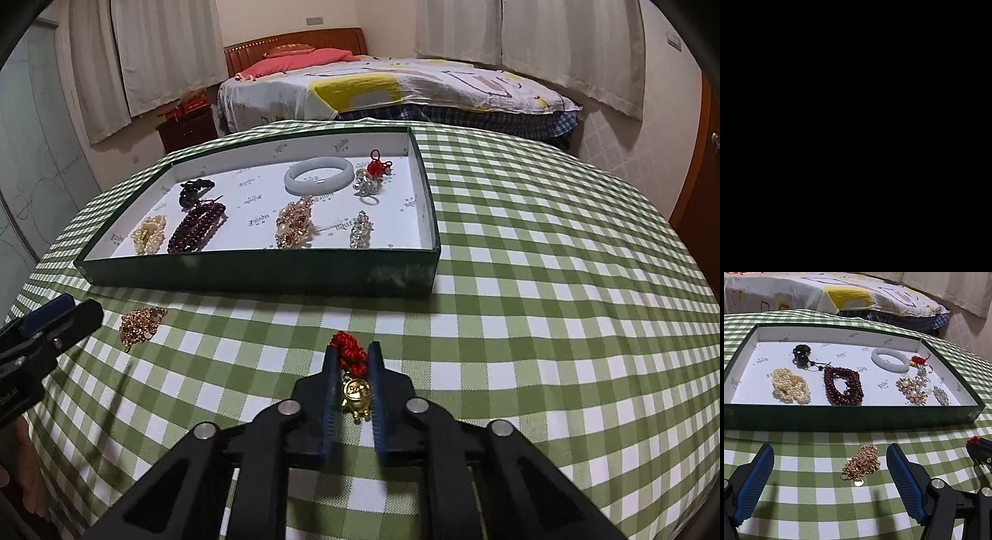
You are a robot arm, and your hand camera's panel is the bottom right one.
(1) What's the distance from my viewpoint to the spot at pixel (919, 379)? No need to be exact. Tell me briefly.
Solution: 248 millimetres or so.
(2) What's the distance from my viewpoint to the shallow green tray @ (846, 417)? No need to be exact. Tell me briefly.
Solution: 166 millimetres or so.
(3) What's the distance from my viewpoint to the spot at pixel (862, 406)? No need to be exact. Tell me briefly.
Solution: 160 millimetres or so.
